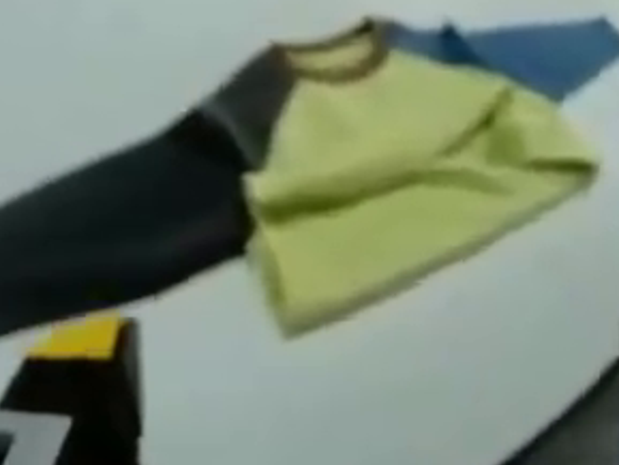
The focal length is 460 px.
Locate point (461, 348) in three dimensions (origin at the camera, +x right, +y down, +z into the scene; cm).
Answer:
(9.7, 8.0, 28.5)

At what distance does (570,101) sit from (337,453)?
43.6 centimetres

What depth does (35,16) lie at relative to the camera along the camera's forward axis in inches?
16.70

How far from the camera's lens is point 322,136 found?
36.9cm

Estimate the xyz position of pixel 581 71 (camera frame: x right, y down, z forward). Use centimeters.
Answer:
(34.2, -19.2, 47.5)

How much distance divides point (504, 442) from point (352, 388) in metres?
0.103

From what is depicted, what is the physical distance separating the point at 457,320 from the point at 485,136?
7.26 inches

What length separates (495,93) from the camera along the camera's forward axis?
1.357 feet

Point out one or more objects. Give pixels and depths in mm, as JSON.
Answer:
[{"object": "dark grey sleeve", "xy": [58, 243], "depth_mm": 290}, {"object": "blue sleeve", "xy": [534, 48], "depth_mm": 488}, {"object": "brown collar", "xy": [343, 48], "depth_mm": 436}]

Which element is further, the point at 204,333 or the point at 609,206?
the point at 609,206

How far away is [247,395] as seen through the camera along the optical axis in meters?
0.259

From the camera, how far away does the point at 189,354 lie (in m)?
0.268

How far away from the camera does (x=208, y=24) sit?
440 mm

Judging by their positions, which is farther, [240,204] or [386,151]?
[386,151]

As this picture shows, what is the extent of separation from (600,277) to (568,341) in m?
0.071

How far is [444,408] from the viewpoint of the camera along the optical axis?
0.862 ft

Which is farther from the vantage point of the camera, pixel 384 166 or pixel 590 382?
pixel 384 166

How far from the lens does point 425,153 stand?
365 mm
